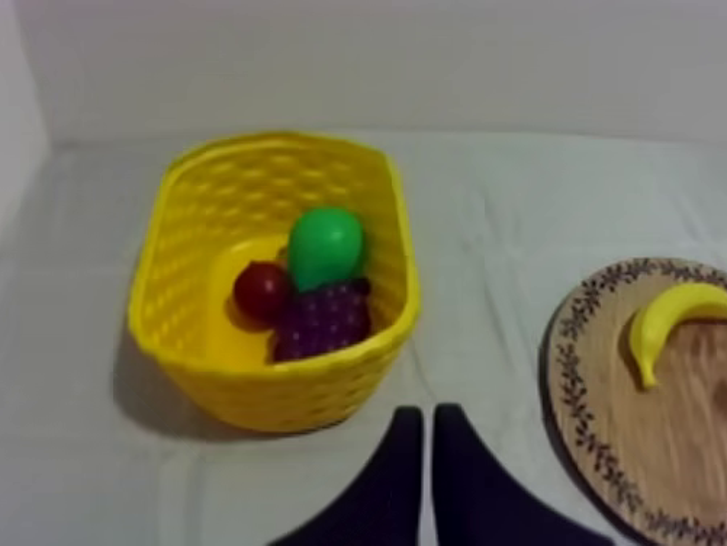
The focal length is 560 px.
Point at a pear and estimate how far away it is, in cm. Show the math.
Location: (325, 243)
Edge pixels: (286, 255), (363, 239)
Size in the image = sqrt((363 - 286)^2 + (255 - 239)^2) = 79 px
Physical size: about 6.1 cm
Depth = focal length * physical size / size in the image = 560 * 6.1 / 79 = 43.2 cm
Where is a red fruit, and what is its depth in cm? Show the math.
Location: (260, 288)
Edge pixels: (250, 315), (275, 264)
Size in the image = sqrt((275 - 250)^2 + (315 - 264)^2) = 57 px
Physical size: about 4.3 cm
Depth = focal length * physical size / size in the image = 560 * 4.3 / 57 = 42.2 cm
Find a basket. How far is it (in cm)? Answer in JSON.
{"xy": [276, 392], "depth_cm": 31.3}
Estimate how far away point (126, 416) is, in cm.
37.3
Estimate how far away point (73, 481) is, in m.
0.332
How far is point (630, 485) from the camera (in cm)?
36.0
